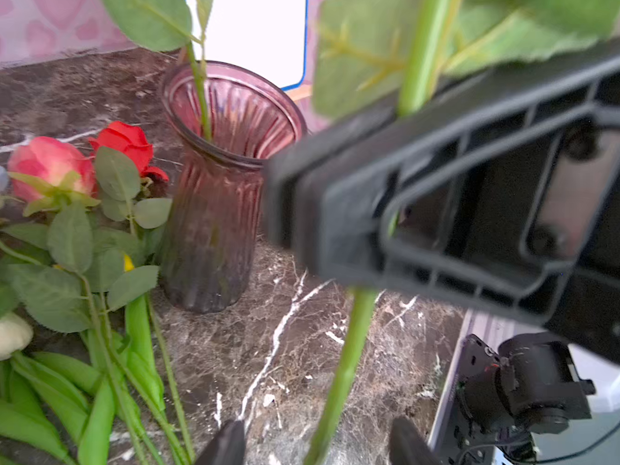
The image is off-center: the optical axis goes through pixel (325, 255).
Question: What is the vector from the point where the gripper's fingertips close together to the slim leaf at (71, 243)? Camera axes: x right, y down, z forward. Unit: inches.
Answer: (-8.5, -2.4, 7.1)

